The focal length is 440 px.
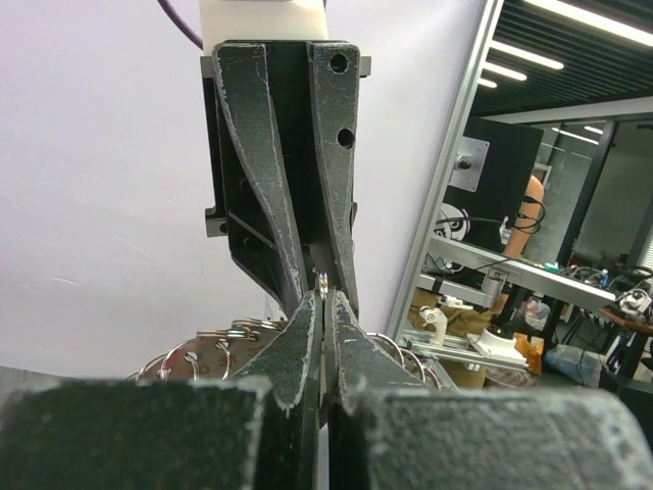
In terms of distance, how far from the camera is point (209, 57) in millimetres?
194

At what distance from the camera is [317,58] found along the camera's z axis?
0.616 ft

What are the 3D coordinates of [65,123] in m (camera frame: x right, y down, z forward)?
(-0.466, -0.218, 0.785)

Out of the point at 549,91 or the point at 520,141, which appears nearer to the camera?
the point at 520,141

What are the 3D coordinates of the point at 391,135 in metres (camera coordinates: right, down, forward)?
(0.123, -0.209, 0.838)

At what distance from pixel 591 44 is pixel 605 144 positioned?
1171 millimetres

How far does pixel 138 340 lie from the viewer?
0.88m

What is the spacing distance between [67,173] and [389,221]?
60.6cm

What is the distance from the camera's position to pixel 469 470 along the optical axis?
29 millimetres

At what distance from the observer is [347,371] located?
83 mm

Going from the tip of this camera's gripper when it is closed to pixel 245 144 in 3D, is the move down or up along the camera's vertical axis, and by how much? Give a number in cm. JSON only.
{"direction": "up", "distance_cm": 6.0}

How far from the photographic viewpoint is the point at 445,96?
83.4 cm

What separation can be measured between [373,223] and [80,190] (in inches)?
21.79

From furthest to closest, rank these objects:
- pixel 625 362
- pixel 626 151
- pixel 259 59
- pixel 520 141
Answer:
pixel 626 151 > pixel 625 362 > pixel 520 141 > pixel 259 59

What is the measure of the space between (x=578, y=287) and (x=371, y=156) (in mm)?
513

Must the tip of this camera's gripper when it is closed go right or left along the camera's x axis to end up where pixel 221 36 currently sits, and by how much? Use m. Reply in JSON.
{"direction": "left", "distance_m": 0.047}

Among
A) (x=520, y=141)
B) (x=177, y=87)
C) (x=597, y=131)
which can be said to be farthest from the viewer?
(x=597, y=131)

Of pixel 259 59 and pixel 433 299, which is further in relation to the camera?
pixel 433 299

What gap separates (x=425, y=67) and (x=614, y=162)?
183.13 inches

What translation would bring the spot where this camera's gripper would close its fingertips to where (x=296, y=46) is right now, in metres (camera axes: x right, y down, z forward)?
(-0.013, -0.107, 0.045)

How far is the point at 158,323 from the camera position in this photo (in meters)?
0.88

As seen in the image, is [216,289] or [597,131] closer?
[216,289]

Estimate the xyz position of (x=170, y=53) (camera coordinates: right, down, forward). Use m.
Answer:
(-0.275, -0.339, 0.778)

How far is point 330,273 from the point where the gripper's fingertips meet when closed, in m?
0.03

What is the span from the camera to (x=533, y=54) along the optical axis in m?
4.46

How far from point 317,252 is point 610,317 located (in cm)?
335.2

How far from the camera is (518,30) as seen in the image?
4.14 meters
